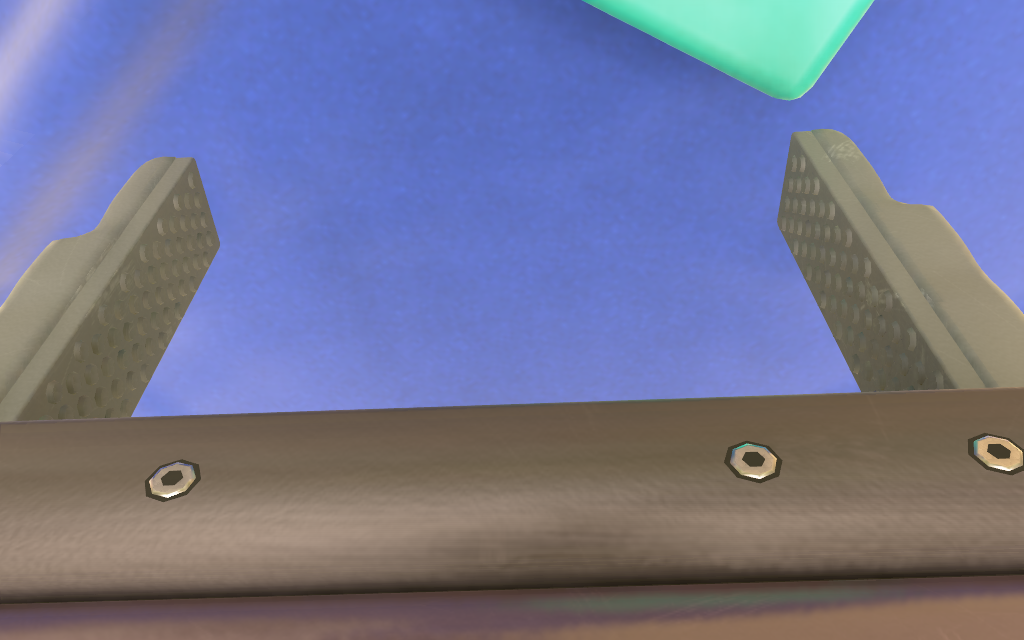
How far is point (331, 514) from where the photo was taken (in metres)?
0.069

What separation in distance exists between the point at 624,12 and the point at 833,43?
0.042 m

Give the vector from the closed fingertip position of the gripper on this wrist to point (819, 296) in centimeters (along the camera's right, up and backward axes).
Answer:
(5.5, -2.1, 2.1)

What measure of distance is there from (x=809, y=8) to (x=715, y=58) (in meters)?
0.019

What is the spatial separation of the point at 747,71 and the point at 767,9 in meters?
0.012

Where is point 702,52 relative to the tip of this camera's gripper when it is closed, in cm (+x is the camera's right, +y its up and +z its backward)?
(4.1, 2.8, -0.3)

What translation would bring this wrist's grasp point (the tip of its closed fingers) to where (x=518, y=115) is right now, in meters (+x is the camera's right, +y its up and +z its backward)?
(0.005, 0.029, -0.058)

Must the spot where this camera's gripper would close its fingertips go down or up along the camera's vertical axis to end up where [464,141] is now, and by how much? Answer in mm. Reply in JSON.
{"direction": "up", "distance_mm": 23}

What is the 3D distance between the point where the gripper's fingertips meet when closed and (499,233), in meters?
0.080

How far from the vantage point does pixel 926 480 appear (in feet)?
0.227

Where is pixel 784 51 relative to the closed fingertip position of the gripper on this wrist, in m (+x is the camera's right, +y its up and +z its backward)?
(0.057, 0.027, -0.002)

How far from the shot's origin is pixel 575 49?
210 mm

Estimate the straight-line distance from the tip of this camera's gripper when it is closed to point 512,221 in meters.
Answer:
0.078

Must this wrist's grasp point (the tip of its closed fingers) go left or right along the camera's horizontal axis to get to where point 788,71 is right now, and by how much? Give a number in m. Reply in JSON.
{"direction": "right", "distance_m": 0.059}

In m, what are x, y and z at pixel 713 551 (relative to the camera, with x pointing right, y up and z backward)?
(0.016, -0.018, -0.065)

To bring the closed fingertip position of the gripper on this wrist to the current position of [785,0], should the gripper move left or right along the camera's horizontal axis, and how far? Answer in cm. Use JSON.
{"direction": "right", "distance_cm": 5.5}

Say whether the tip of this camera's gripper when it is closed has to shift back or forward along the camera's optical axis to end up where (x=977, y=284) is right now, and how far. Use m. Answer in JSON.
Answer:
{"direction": "back", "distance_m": 0.049}

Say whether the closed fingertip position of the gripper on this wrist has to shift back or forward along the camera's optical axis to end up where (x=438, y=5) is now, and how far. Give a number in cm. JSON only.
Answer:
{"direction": "forward", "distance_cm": 4.2}

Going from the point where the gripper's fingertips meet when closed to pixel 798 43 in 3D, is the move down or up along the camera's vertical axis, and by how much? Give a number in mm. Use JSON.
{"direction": "up", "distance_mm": 29}

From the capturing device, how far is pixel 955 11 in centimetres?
20.4
